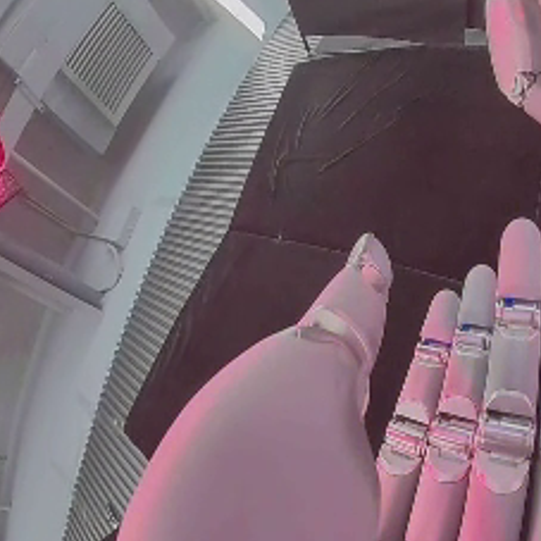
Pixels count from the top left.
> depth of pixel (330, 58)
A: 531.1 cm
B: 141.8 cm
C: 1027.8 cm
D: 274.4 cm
B
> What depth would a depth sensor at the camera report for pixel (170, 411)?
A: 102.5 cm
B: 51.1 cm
A
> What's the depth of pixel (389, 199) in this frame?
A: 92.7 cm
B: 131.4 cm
A
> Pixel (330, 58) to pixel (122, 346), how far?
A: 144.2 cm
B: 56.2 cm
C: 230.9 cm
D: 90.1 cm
A
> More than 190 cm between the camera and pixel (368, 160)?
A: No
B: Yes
A
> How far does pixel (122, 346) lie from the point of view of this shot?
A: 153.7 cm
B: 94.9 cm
A
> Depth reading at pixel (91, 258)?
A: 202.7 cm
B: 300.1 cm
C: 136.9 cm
A
